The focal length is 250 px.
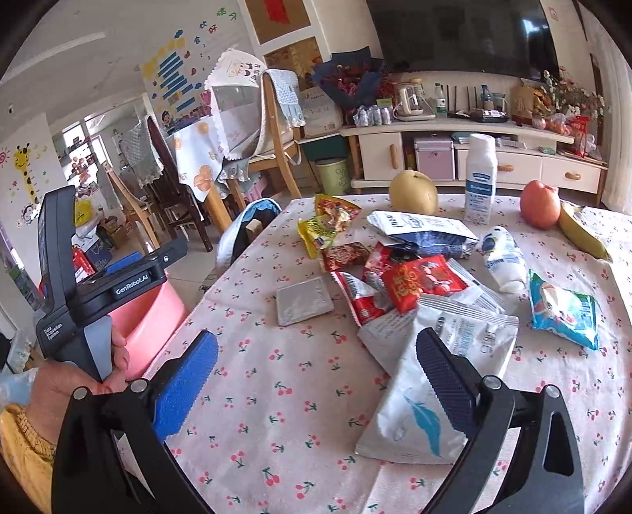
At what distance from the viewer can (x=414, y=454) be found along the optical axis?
11.6cm

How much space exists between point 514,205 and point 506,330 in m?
0.30

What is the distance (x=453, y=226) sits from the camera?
0.889ft

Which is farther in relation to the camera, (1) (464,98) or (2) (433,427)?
(1) (464,98)

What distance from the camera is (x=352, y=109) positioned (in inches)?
48.50

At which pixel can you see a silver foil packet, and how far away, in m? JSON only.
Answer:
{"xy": [303, 301], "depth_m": 0.279}

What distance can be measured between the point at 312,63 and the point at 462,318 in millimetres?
1728

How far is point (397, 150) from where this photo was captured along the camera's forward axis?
121.0 cm

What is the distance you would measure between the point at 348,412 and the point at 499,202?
411 millimetres

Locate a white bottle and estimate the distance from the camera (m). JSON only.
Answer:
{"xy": [482, 178], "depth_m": 0.279}

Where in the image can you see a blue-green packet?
(564, 309)

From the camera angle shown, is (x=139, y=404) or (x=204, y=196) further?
(x=204, y=196)

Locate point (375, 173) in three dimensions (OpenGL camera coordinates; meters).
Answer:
(0.344, 0.487, -1.355)

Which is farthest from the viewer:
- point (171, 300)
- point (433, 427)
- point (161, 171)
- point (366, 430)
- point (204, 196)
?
point (204, 196)

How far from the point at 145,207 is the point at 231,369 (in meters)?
1.74

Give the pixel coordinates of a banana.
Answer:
(582, 234)

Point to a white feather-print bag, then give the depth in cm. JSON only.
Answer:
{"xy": [422, 399], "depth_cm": 14.5}

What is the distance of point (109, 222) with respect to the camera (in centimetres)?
239.2

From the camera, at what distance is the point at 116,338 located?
0.16 metres

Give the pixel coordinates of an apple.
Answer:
(540,204)

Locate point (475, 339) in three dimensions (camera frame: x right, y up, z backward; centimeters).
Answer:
(12.7, -6.5, -15.8)

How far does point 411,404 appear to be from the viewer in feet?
0.48

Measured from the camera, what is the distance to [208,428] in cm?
17.9
